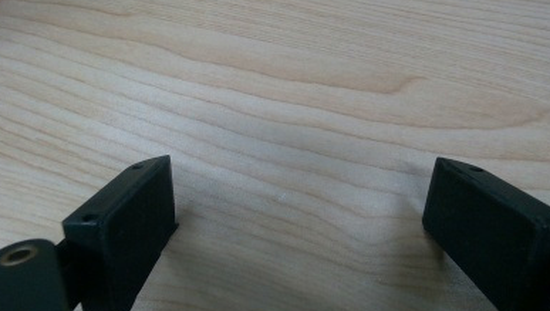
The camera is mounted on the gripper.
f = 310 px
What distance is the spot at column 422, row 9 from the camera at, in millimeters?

151 millimeters

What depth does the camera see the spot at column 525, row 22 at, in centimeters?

14.7 centimeters

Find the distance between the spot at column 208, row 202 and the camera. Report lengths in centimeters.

10.4 centimeters

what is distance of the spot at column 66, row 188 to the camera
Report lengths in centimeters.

10.5 centimeters

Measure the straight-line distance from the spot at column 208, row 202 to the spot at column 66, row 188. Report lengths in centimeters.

5.0 centimeters

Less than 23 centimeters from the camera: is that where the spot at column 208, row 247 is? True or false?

true

